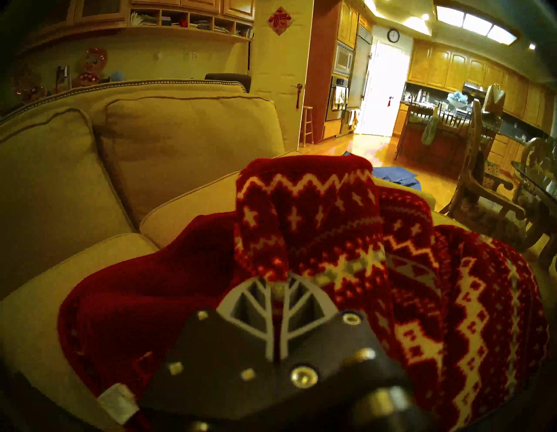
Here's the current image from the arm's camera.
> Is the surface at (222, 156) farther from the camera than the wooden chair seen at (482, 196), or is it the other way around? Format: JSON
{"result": "wooden chair seen at (482, 196)"}
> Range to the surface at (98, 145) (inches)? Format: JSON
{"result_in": 16.2}
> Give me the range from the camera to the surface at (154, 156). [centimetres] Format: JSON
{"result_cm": 46.3}
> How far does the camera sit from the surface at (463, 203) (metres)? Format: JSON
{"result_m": 1.170}
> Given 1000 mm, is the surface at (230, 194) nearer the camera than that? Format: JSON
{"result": true}
